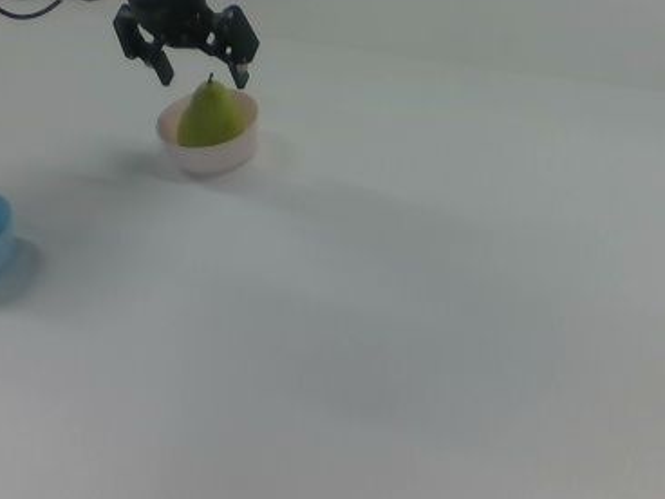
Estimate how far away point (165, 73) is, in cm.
121.1
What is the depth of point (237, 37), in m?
1.116
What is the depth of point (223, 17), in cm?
111.2
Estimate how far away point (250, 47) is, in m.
1.143
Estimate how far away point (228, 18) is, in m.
1.107
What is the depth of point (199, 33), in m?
1.130
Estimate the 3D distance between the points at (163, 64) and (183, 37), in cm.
8.7
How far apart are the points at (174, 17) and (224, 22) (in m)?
0.051
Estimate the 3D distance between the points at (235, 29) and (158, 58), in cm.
12.5
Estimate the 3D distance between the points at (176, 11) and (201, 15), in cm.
3.3
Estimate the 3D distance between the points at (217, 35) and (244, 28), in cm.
4.0
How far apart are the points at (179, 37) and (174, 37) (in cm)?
1.7
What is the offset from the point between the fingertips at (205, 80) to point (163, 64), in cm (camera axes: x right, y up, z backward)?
-4.6, 1.8, 0.0
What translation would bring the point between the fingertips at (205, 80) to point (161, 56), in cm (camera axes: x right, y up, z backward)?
-4.7, 2.6, 0.4
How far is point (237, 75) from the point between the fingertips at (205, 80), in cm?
5.5
